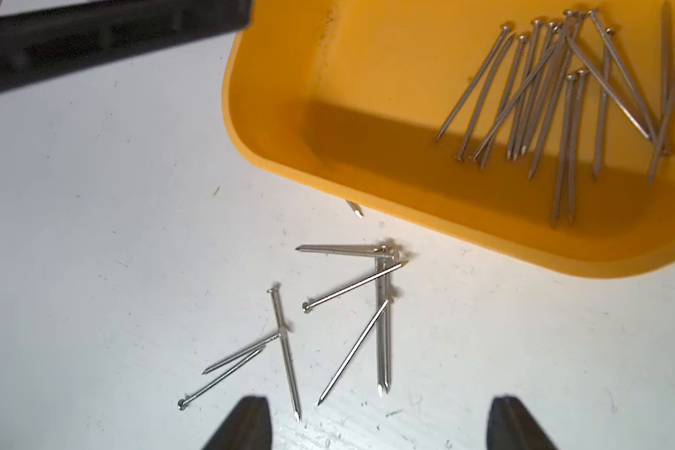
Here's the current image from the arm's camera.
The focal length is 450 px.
Does the direction the gripper faces take it within 40 mm of the nail at (505, 29)? (yes/no) no
In the direction the gripper is pointing, how far off is the nail at (505, 29) (millimetres)? Digits only. 196
